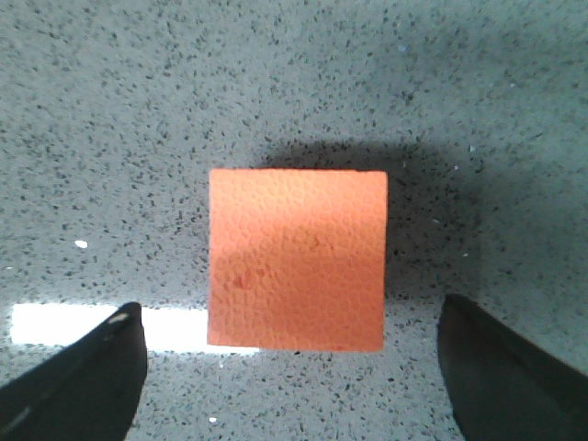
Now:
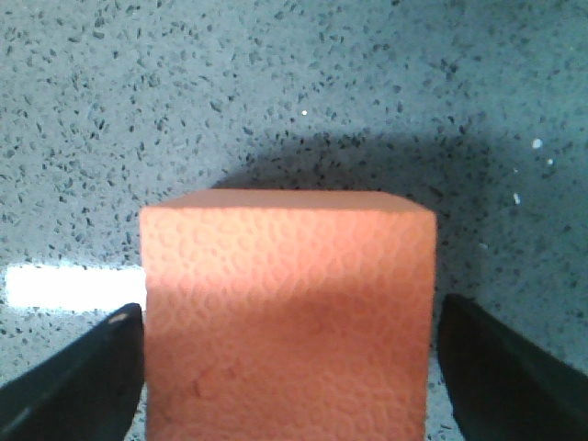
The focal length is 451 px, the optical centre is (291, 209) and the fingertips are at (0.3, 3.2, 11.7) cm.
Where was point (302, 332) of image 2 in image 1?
[306, 246]
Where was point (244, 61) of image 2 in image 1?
[267, 92]
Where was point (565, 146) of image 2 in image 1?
[490, 150]
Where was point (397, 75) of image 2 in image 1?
[372, 102]
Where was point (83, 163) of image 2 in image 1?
[151, 162]
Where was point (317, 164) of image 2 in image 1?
[316, 162]
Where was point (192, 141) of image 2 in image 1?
[229, 146]
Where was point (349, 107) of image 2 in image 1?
[339, 123]
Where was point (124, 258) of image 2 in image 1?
[177, 229]
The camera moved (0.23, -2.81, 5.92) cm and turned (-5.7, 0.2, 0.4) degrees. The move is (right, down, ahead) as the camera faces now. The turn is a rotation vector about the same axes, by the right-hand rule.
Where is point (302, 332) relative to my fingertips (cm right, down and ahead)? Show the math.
In image 1: (306, 246)
Lens distortion: small
With the camera's turn undone = (306, 246) rotated by (5.7, -0.2, -0.4) degrees = (304, 201)
Shift in y = 201 - 332 = -131 px
Pixels from centre = 201 - 209 = -8 px
Depth = (focal length × move down - pixels from centre × move ahead) / shift = (451 × (-2.81) - (-8) × 5.92) / (-131) = (-1267.31 - (-47.36)) / (-131) = -1219.95 / (-131) = 9.3 cm
Right of the camera = (x - centre x) × depth / focal length = (302 - 291) × 9.3 / 451 = 0.2 cm
Down from the camera = (y - centre y) × depth / focal length = (332 - 209) × 9.3 / 451 = 2.5 cm
From the fingertips = (right, down, depth) - fingertips = (0.2, 2.5, 9.3) - (0.3, 3.2, 11.7) = (-0.1, -0.7, -2.4) cm
Between the fingers? maybe
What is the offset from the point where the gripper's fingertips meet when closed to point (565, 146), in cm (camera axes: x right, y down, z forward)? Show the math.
In image 1: (490, 150)
Lens distortion: small
With the camera's turn undone = (490, 150) rotated by (5.7, -0.2, -0.4) degrees = (491, 102)
Shift in x = 491 - 565 = -74 px
Pixels from centre = 491 - 291 = 200 px
Depth = (focal length × move right - pixels from centre × move ahead) / shift = (451 × 0.23 - 200 × 5.92) / (-74) = (103.73 - 1184) / (-74) = -1080.27 / (-74) = 14.6 cm
Right of the camera = (x - centre x) × depth / focal length = (565 - 291) × 14.6 / 451 = 8.9 cm
Down from the camera = (y - centre y) × depth / focal length = (146 - 209) × 14.6 / 451 = -2.0 cm
From the fingertips = (right, down, depth) - fingertips = (8.9, -2.0, 14.6) - (0.3, 3.2, 11.7) = (8.6, -5.2, 2.9) cm
Between the fingers? no
